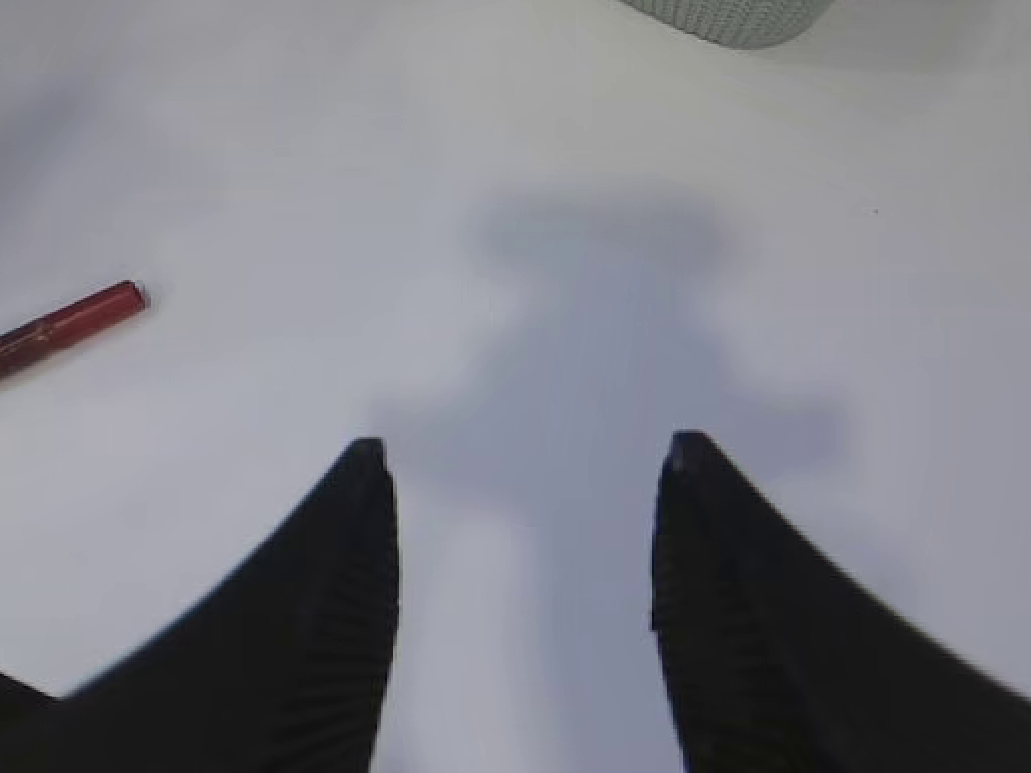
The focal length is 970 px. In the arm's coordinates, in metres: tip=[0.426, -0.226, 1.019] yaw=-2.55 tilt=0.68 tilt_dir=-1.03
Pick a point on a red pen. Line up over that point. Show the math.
Red pen: pixel (14, 350)
Going straight down, the gripper lands at: (484, 494)
Gap right in the image ≈ -0.169 m
Gap up in the image ≈ 0.053 m
Image right, in the arm's axes = (cos(yaw), sin(yaw)) = (cos(-2.55), sin(-2.55)) = (-0.830, -0.558)
Image up, in the arm's axes = (-sin(yaw), cos(yaw)) = (0.558, -0.830)
Move = gap right × image right + gap up × image up = -0.169 × (-0.830, -0.558) + 0.053 × (0.558, -0.830) = (0.170, 0.050) m
New position = tip + move = (0.426, -0.226) + (0.170, 0.050) = (0.596, -0.176) m
Length of the move = √(0.170² + 0.050²) = 0.177 m
Lined up before moving (within 0.02 m)? 0.177 ≥ 0.02, so no
